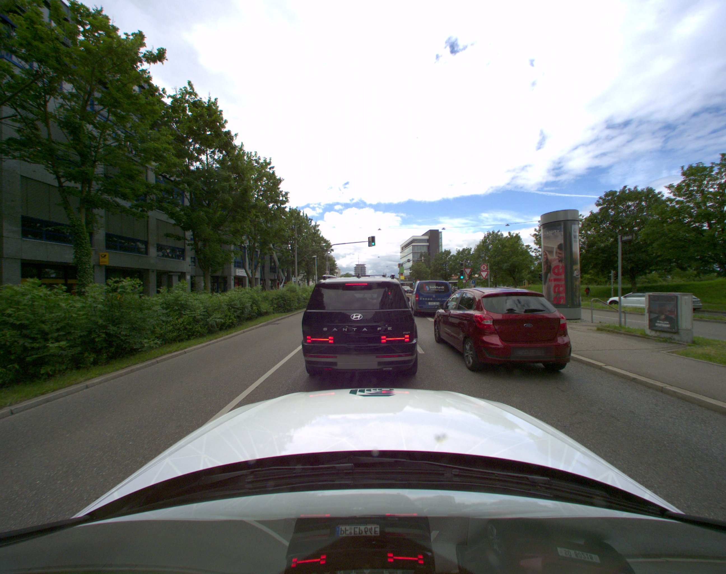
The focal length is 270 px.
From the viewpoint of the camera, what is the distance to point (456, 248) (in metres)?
59.1

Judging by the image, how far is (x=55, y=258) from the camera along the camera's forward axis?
525 inches

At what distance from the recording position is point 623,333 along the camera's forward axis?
779 cm

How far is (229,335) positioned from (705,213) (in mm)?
31505

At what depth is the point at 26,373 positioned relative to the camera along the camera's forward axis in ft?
15.0

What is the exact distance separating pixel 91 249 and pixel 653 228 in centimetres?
3861

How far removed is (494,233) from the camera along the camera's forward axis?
2393 inches

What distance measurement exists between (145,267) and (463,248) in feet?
176

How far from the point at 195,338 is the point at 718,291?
43842 millimetres

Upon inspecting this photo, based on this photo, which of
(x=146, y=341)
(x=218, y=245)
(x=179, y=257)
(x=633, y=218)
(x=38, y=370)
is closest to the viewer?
(x=38, y=370)

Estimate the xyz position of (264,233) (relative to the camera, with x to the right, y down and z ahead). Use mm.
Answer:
(-9935, -4899, 26010)

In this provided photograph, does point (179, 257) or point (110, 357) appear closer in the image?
point (110, 357)

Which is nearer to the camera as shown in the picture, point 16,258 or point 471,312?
point 471,312

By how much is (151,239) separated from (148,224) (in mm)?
1056

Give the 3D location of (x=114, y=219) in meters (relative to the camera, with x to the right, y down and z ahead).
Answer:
(-15.46, -3.94, 16.57)

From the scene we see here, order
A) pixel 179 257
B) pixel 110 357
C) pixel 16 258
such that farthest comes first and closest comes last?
pixel 179 257 → pixel 16 258 → pixel 110 357

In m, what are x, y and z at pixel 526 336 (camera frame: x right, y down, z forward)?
(2.53, 0.81, 4.34)

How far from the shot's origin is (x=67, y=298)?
5.12 meters

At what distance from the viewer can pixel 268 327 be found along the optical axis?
11.7 meters

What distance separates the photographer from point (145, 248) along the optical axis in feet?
62.0

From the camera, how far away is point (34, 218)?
12.7m

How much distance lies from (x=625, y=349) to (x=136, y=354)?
36.6 feet

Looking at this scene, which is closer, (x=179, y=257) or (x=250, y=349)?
(x=250, y=349)
